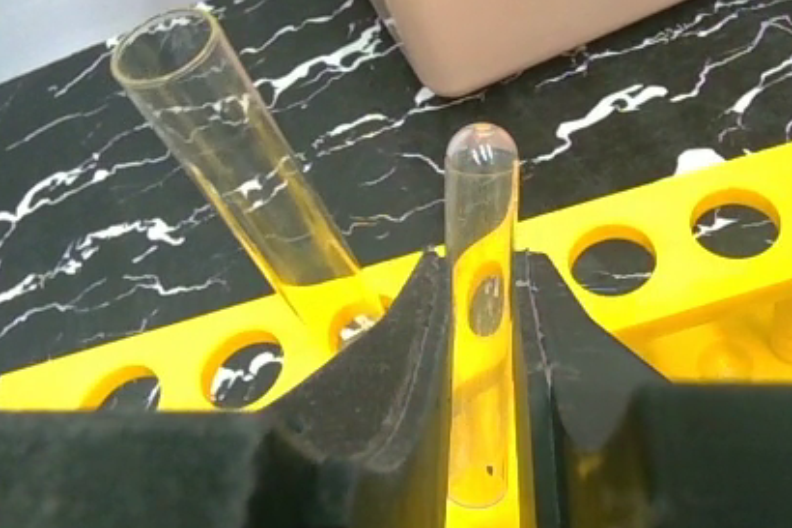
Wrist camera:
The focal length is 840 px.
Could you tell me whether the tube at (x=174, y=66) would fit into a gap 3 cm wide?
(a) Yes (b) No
(a) Yes
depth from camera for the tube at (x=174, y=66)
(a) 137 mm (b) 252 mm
(a) 137 mm
